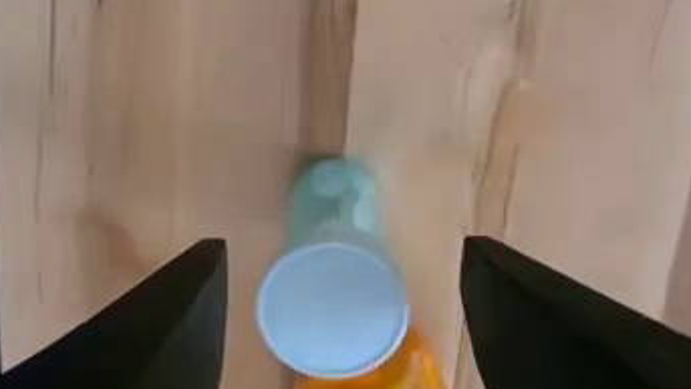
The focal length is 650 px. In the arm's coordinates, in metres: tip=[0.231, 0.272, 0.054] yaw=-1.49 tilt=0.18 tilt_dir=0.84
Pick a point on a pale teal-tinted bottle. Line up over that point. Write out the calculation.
Pale teal-tinted bottle: pixel (333, 198)
Going straight down, the gripper lands at: (362, 172)
Error right in the picture ~ -0.007 m
Error up in the picture ~ -0.005 m
Picture right, in the arm's axes = (cos(yaw), sin(yaw)) = (cos(-1.49), sin(-1.49)) = (0.081, -0.997)
Picture up, in the arm's axes = (-sin(yaw), cos(yaw)) = (0.997, 0.081)
Move = error right * picture right + error up * picture up = -0.007 * (0.081, -0.997) + (-0.005) * (0.997, 0.081) = (-0.006, 0.007) m
Target = tip + move = (0.231, 0.272) + (-0.006, 0.007) = (0.225, 0.279) m
Length of the move = sqrt((-0.006)**2 + 0.007**2) = 0.009 m
Lined up already (within 0.02 m)? 0.009 < 0.02, so yes
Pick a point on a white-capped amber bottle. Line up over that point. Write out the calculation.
White-capped amber bottle: pixel (339, 343)
Going straight down, the gripper lands at: (362, 172)
Error right in the picture ~ -0.004 m
Error up in the picture ~ -0.024 m
Picture right, in the arm's axes = (cos(yaw), sin(yaw)) = (cos(-1.49), sin(-1.49)) = (0.081, -0.997)
Picture up, in the arm's axes = (-sin(yaw), cos(yaw)) = (0.997, 0.081)
Move = error right * picture right + error up * picture up = -0.004 * (0.081, -0.997) + (-0.024) * (0.997, 0.081) = (-0.024, 0.002) m
Target = tip + move = (0.231, 0.272) + (-0.024, 0.002) = (0.207, 0.274) m
Length of the move = sqrt((-0.024)**2 + 0.002**2) = 0.024 m
Lined up already (within 0.02 m)? 0.024 >= 0.02, so no
